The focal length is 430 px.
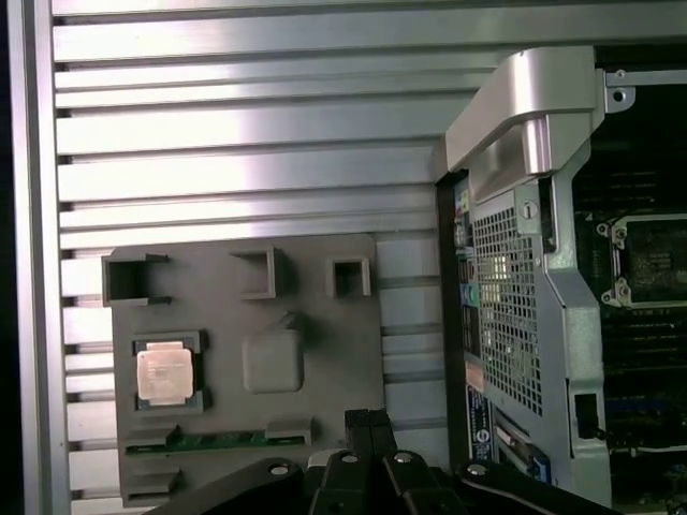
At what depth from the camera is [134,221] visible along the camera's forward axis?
356 millimetres

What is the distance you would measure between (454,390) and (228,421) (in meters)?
0.185

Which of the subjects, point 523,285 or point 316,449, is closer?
point 523,285

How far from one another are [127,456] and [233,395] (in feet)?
0.286

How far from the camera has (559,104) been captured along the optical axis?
0.191m

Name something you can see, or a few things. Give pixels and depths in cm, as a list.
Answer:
- case [514, 119]: 20.2 cm
- socket [657, 252]: 34.1 cm
- fixture [312, 323]: 35.0 cm

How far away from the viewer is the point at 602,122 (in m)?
0.198

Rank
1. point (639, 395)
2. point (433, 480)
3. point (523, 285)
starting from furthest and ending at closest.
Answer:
point (639, 395) → point (523, 285) → point (433, 480)

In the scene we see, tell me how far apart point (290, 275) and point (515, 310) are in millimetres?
180

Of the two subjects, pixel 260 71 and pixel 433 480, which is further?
pixel 260 71

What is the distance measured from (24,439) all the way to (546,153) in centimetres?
43.3

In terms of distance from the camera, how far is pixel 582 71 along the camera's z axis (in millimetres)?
191

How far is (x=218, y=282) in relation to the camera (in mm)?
349

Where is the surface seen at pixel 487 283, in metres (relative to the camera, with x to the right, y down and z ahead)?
(0.097, 0.015, 0.282)

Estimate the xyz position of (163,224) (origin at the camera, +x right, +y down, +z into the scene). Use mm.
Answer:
(-149, -31, 357)

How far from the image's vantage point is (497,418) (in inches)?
12.68

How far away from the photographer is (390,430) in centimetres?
14.0

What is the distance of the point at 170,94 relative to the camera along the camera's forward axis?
0.360 metres
